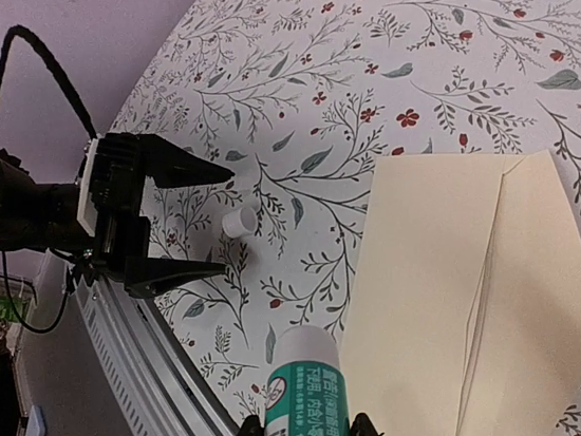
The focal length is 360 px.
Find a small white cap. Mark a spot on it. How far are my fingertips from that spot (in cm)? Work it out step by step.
Where the fingertips would meet: pixel (307, 428), depth ≈ 9.3 cm
Small white cap: pixel (241, 223), depth ≈ 30.0 cm
Forward = object depth - fingertip depth = 30.0 - 9.3 = 20.7 cm
Right of the fingertips ≈ -5.3 cm
Down from the fingertips ≈ -7.0 cm
Total distance = √(forward² + right² + down²) = √(20.7² + (-5.3)² + (-7.0)²) = 22.5 cm
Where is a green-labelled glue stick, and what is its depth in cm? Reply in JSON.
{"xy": [306, 432], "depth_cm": 7.5}
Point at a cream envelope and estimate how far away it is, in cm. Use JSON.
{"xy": [473, 339], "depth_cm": 19.0}
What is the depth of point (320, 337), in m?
0.106
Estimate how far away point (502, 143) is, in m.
0.207
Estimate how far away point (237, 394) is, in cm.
27.5
